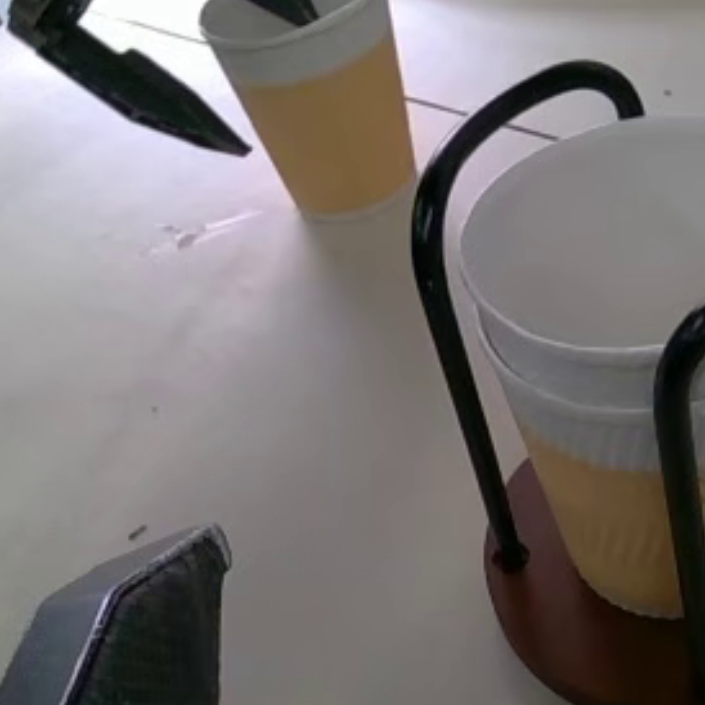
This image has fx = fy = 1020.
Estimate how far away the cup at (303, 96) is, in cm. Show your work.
Physical span ~ 6.0 cm
Edges: (253, 121), (394, 53)
Span in the image = sqrt((394 - 253)**2 + (121 - 53)**2) = 157 px
Distance from the camera = focal length * physical span / span in the image = 1020 * 6.0 / 157 = 39.0 cm
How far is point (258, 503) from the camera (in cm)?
31.3
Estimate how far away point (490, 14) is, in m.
0.48
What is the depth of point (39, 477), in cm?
35.6
